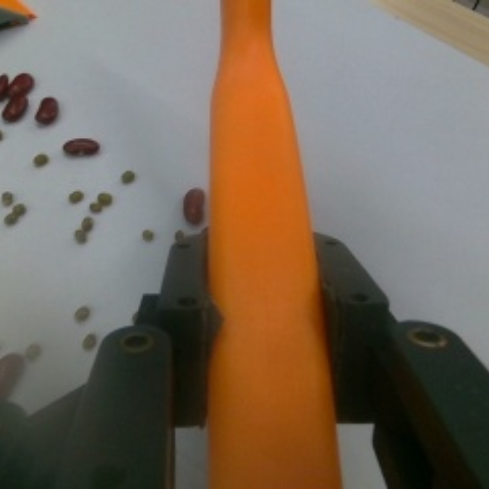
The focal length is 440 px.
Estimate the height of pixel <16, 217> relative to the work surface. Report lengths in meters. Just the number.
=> 0.00
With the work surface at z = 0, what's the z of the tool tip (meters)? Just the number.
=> 0.05
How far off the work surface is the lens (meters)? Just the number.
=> 0.14
